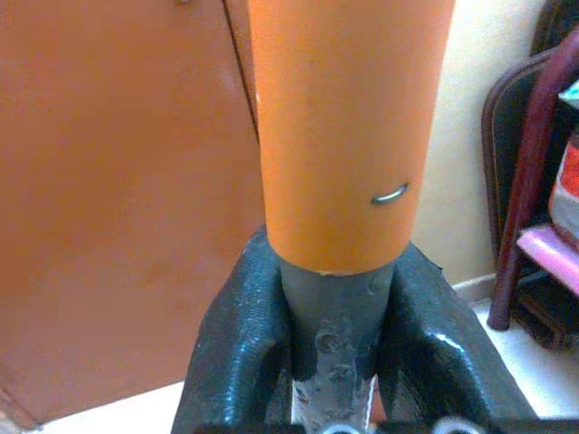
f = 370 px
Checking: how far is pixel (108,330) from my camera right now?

~851mm

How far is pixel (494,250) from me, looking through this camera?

~882mm

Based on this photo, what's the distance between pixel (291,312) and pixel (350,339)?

~12mm

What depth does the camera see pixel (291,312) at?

~68mm

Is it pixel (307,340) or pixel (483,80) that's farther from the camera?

Pixel (483,80)

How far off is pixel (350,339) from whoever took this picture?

~66mm

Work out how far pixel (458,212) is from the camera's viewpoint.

~876mm

